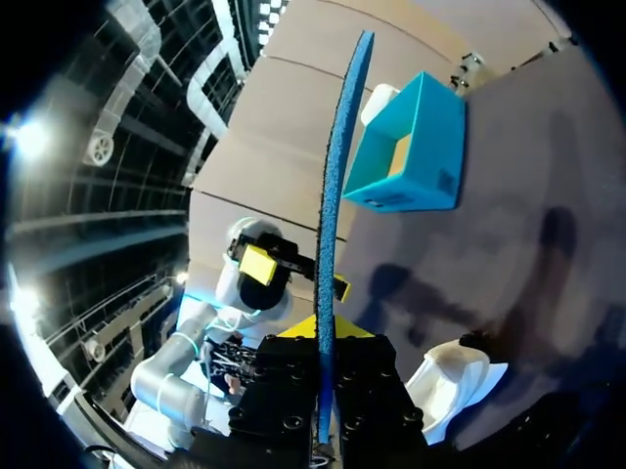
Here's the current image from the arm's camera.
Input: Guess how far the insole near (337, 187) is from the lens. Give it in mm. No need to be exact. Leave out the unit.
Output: 76
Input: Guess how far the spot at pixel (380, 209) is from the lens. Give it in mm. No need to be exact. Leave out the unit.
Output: 625
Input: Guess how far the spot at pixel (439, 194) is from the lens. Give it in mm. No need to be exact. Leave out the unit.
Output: 340
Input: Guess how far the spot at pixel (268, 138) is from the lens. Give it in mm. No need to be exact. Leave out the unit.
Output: 1638
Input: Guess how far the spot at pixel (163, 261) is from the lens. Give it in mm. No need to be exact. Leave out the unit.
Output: 4828
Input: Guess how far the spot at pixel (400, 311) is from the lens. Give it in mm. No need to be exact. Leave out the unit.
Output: 417
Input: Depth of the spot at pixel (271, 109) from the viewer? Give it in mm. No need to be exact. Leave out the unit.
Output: 1521
